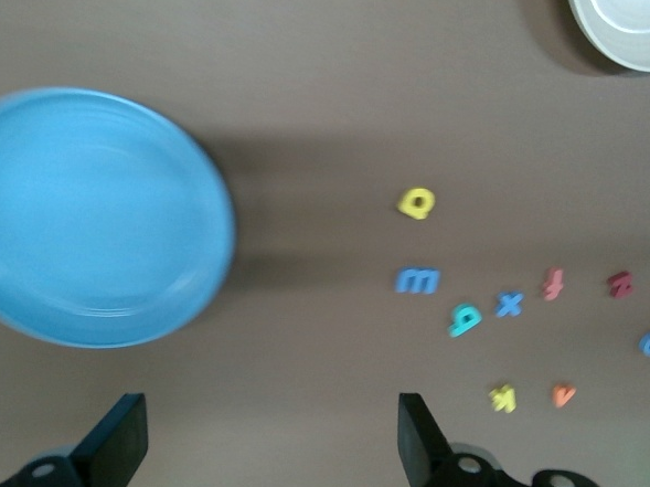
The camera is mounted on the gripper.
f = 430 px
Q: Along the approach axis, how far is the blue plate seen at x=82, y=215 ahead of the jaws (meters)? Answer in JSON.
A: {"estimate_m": 0.159}
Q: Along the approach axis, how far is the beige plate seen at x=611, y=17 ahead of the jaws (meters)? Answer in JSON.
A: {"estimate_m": 0.182}
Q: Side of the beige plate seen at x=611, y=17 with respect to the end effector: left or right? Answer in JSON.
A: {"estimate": "right"}
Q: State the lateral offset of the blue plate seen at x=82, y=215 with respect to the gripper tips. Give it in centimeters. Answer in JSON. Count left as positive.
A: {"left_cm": 15.2}
